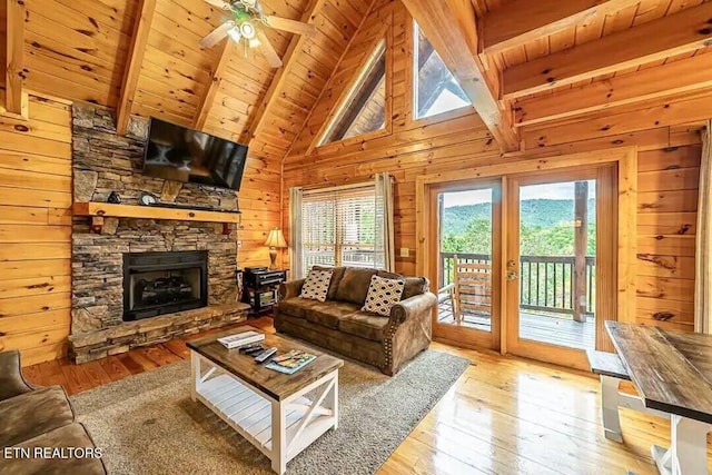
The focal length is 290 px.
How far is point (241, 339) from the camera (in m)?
2.38
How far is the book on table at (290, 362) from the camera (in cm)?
199.7
